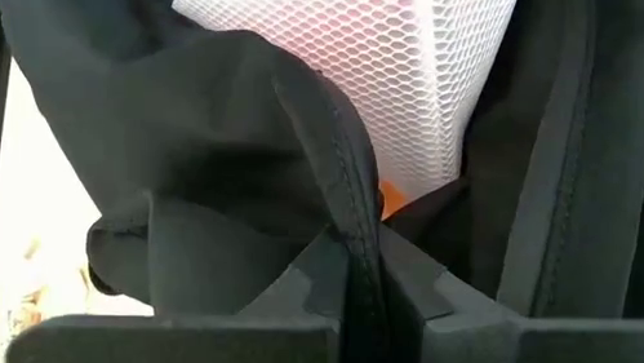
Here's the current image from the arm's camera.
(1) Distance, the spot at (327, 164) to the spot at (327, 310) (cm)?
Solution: About 4.0 centimetres.
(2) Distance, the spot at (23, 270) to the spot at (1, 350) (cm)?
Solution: About 8.1 centimetres.
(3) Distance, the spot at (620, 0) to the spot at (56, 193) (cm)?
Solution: About 41.9 centimetres.
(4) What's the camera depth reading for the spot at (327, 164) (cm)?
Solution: The spot at (327, 164) sits about 9.5 centimetres away.
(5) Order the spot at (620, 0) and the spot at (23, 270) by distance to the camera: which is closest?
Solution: The spot at (620, 0) is closer.
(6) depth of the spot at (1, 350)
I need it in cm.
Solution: That's 38.7 centimetres.
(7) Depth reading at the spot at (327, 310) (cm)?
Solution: Roughly 6.2 centimetres.
